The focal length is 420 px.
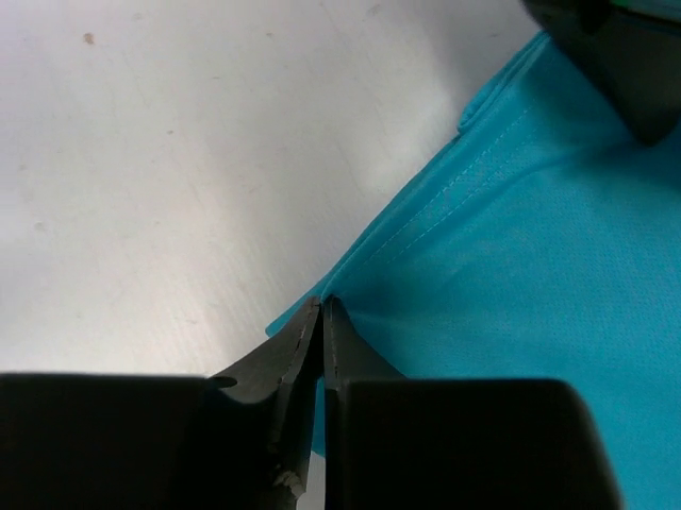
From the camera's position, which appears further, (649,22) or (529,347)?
(529,347)

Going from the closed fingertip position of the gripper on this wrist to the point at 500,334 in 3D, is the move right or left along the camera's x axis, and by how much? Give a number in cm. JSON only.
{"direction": "right", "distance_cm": 7.2}

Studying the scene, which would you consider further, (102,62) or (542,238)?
(102,62)

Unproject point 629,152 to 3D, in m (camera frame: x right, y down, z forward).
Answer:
(0.111, -0.042, 0.159)

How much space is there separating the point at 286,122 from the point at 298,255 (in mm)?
64

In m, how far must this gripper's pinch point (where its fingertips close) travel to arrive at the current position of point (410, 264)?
0.048

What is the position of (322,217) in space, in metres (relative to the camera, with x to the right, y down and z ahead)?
(-0.008, -0.021, 0.198)

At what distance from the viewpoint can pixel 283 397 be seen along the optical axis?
0.215ft

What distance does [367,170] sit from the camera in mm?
194

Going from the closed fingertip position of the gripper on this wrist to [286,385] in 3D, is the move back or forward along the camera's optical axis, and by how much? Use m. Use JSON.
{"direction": "back", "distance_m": 0.075}

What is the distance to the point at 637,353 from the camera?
160 millimetres

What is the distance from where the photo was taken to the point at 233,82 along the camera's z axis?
0.672 feet

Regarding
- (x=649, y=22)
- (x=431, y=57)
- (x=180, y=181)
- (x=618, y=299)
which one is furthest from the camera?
(x=180, y=181)

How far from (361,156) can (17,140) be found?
194 millimetres

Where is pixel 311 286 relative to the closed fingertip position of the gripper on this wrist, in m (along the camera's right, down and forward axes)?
(-0.008, -0.005, 0.050)

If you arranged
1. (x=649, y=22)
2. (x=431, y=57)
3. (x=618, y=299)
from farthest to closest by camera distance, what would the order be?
(x=431, y=57)
(x=618, y=299)
(x=649, y=22)

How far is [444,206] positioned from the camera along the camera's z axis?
0.171 m

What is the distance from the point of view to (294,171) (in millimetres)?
200

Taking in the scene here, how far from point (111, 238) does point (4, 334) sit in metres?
0.088

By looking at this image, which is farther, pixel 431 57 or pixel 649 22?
pixel 431 57

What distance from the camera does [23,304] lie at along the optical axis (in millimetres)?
231

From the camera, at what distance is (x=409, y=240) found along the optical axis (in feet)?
0.575

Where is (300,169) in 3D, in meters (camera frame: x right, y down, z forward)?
(-0.019, -0.044, 0.200)

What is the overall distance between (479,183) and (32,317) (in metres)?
0.245

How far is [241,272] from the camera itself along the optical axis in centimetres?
20.6

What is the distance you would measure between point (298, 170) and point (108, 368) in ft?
0.483

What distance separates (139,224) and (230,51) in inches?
3.91
